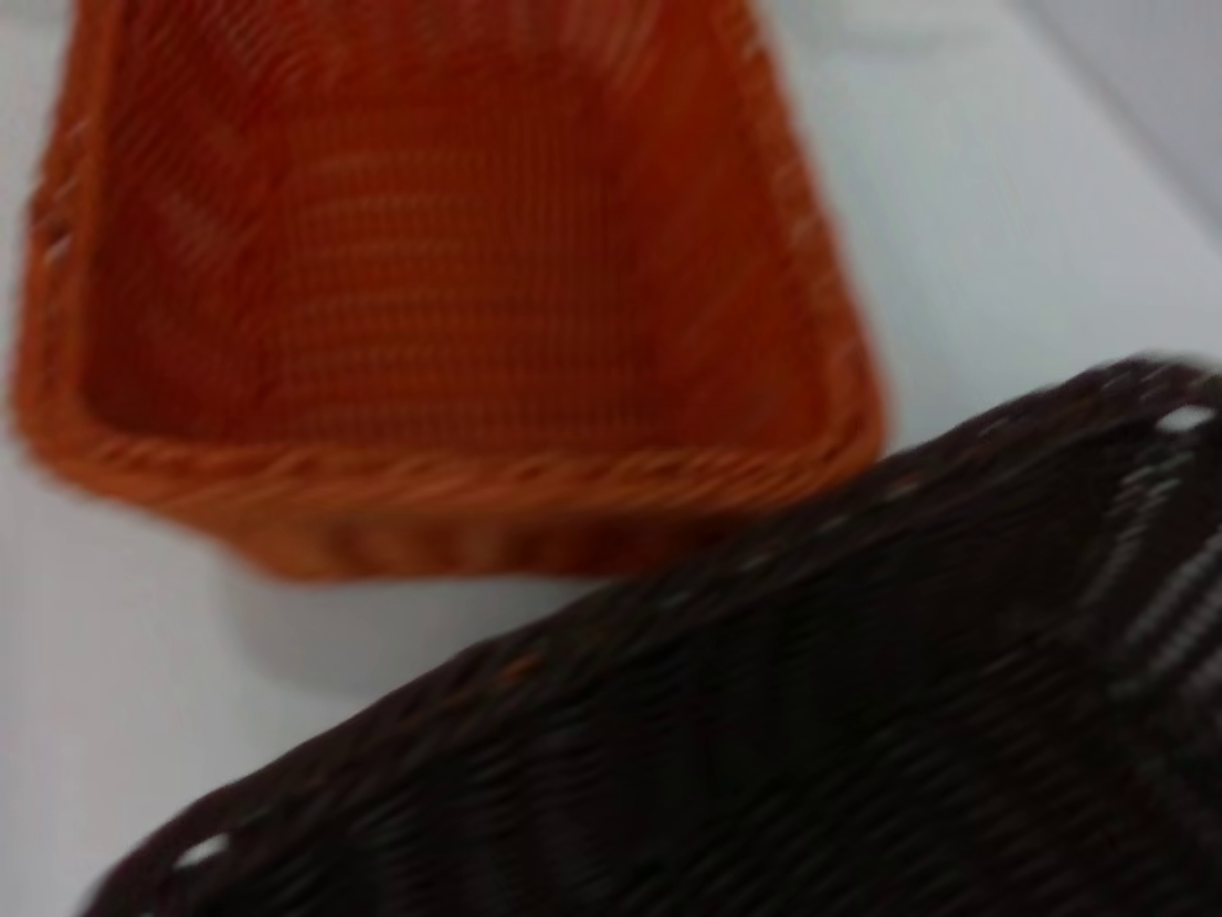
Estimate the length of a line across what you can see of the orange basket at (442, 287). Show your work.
True size ≈ 19.6 cm
Opposite edges: (23, 290), (848, 290)
Size in pixels = 848 - 23 = 825 px
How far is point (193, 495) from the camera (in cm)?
24.2
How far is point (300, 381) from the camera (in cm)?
36.5
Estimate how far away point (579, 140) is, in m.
0.447
